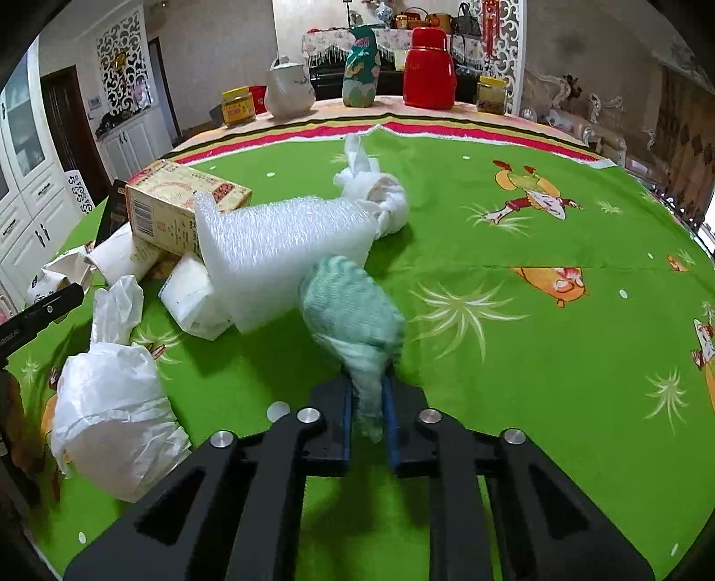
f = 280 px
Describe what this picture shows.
A black two-jawed gripper holds a pale green cloth over a table with a bright green covering, with white plastic bundles, foam packaging and a box nearby, and jars and other containers at the far side.
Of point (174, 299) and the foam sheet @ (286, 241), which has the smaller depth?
foam sheet @ (286, 241)
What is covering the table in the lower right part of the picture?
A green patterned tablecloth
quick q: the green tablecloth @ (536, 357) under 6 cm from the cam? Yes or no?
No.
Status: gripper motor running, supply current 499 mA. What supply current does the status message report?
The status message reports a supply current of 499 mA.
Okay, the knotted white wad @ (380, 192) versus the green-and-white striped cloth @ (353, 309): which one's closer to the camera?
green-and-white striped cloth
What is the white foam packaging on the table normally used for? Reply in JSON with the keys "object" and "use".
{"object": "white foam packaging", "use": "cushioning and protecting items during shipping or storage"}
